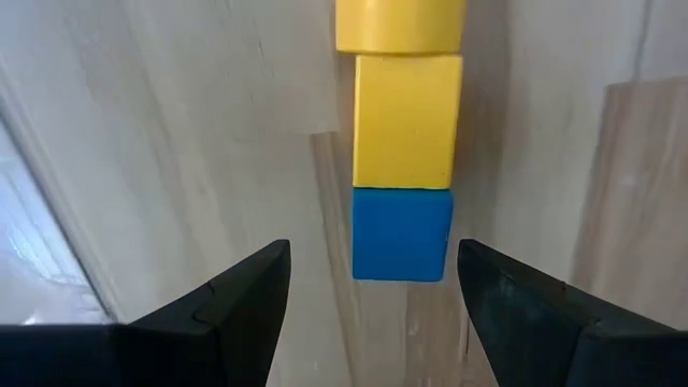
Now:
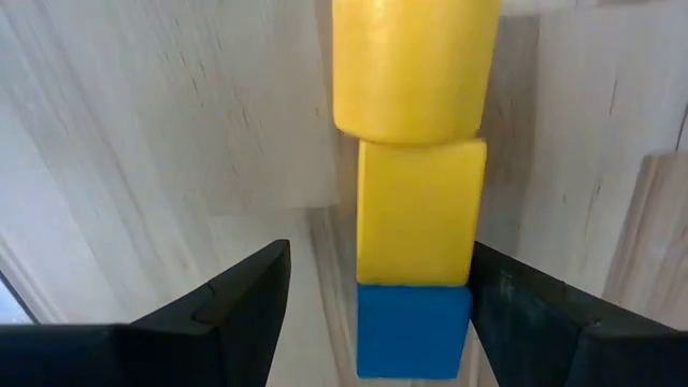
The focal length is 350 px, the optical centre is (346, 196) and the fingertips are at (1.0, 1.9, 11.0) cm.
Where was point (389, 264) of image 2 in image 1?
[381, 169]
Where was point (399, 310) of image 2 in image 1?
[389, 209]
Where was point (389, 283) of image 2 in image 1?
[381, 185]
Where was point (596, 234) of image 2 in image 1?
[570, 162]
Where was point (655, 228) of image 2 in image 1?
[623, 157]
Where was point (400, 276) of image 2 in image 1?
[390, 179]
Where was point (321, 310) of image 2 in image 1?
[323, 236]
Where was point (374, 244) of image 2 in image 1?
[368, 148]
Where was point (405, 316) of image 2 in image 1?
[395, 215]
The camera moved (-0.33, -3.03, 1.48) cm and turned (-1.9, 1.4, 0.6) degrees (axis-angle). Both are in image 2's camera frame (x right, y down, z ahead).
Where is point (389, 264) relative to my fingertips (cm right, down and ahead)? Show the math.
Same point in image 1: (381, 169)
Lens distortion: small
Without the rotation = (381, 169) rotated by (1.9, -1.4, -0.6) degrees = (372, 157)
Parallax in y = 157 - 264 = -107 px
Pixels from centre = 157 - 196 = -39 px
Depth = (focal length * move down - pixels from centre * move ahead) / parallax = (350 * (-3.03) - (-39) * 1.48) / (-107) = (-1060.5 - (-57.72)) / (-107) = -1002.78 / (-107) = 9.4 cm
Right of the camera = (x - centre x) * depth / focal length = (389 - 346) * 9.4 / 350 = 1.2 cm
Down from the camera = (y - centre y) * depth / focal length = (264 - 196) * 9.4 / 350 = 1.8 cm
Offset = (right, down, depth) - fingertips = (1.2, 1.8, 9.4) - (1.0, 1.9, 11.0) = (0.2, -0.1, -1.6) cm
Between the fingers? yes
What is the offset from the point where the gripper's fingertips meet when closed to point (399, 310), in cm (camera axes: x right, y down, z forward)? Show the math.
Same point in image 1: (389, 209)
Lens distortion: small
Without the rotation = (389, 209) rotated by (1.9, -1.4, -0.6) degrees = (380, 197)
Parallax in y = 197 - 310 = -113 px
Pixels from centre = 197 - 196 = 1 px
Depth = (focal length * move down - pixels from centre * move ahead) / parallax = (350 * (-3.03) - 1 * 1.48) / (-113) = (-1060.5 - 1.48) / (-113) = -1061.98 / (-113) = 9.4 cm
Right of the camera = (x - centre x) * depth / focal length = (399 - 346) * 9.4 / 350 = 1.4 cm
Down from the camera = (y - centre y) * depth / focal length = (310 - 196) * 9.4 / 350 = 3.1 cm
Offset = (right, down, depth) - fingertips = (1.4, 3.1, 9.4) - (1.0, 1.9, 11.0) = (0.4, 1.2, -1.6) cm
Between the fingers? yes
